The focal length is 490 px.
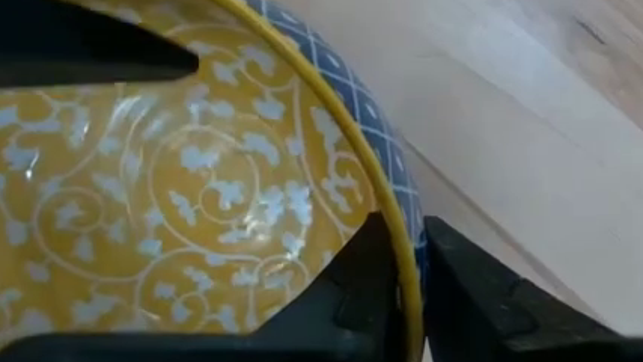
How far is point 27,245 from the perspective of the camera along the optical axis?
5.45 inches

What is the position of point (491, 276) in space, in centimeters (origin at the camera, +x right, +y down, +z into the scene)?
(2.6, 1.4, 7.3)

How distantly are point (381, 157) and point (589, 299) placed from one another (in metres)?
0.080

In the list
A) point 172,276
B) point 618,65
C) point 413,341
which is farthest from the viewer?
point 172,276

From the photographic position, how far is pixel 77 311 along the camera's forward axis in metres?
0.140

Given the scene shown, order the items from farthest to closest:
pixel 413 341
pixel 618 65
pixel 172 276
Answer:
pixel 172 276 → pixel 618 65 → pixel 413 341

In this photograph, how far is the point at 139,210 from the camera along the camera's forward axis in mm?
142

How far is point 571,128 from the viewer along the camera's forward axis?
4.86 inches

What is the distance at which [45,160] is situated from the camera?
0.450 ft

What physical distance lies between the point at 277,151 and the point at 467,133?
0.169 ft

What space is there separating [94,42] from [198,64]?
27mm

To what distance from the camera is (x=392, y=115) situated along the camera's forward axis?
135 millimetres

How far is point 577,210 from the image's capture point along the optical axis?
0.125 m

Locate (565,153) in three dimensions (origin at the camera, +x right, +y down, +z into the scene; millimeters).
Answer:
(65, -7, 124)

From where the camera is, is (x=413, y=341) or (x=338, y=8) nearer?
(x=413, y=341)

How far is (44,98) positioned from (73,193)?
2.6 cm

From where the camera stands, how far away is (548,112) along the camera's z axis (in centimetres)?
12.4

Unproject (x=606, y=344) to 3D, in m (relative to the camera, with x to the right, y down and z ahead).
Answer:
(0.023, 0.013, 0.039)

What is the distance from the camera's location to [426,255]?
3.57 inches

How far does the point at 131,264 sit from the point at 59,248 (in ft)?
0.065

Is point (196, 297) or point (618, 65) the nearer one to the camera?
point (618, 65)

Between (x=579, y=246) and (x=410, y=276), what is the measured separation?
0.221 feet

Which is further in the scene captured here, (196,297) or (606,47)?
(196,297)
